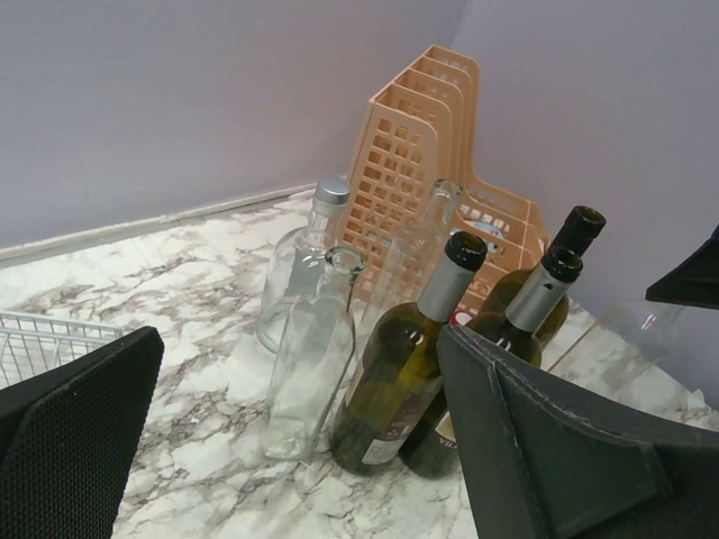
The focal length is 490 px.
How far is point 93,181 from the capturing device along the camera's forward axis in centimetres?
61.9

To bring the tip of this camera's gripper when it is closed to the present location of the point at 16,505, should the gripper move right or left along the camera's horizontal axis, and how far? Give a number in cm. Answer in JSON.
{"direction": "left", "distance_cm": 3.6}

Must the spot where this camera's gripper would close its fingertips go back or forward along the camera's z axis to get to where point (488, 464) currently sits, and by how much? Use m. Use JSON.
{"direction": "back", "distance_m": 0.035}

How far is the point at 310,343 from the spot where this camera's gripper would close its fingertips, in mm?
237

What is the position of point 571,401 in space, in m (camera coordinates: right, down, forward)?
(0.038, 0.024, 0.091)

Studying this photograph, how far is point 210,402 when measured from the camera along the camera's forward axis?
51.8cm

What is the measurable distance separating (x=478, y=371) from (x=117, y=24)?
0.58 m

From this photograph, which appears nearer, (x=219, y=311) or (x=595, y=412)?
(x=595, y=412)

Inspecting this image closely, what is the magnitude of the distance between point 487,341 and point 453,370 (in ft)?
0.05

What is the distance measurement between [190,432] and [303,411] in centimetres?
14.1

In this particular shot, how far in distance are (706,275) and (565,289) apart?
0.528 feet

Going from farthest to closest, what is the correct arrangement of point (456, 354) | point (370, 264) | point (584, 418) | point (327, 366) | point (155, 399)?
point (370, 264), point (155, 399), point (327, 366), point (456, 354), point (584, 418)

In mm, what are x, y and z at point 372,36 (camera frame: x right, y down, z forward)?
(19, -372, 783)

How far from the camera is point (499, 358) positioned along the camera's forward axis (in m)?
0.12

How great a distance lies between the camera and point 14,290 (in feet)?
1.81

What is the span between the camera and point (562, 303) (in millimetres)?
481

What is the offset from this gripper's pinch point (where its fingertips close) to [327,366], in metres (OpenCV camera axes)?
(-0.008, 0.059, 0.249)

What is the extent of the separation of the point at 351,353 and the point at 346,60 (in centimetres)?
55.0

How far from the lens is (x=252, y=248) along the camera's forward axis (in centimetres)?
72.6

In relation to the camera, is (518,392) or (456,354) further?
(456,354)

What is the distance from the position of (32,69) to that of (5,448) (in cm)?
56.8

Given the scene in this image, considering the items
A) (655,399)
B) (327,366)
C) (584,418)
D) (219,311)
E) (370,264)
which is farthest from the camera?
(655,399)

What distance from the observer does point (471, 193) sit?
90.6 centimetres

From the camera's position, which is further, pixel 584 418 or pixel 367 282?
pixel 367 282

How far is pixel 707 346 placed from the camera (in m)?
0.78

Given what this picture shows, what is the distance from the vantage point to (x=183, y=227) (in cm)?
72.0

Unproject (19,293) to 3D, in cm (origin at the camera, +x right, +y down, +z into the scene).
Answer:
(-40.8, 2.9, 55.0)
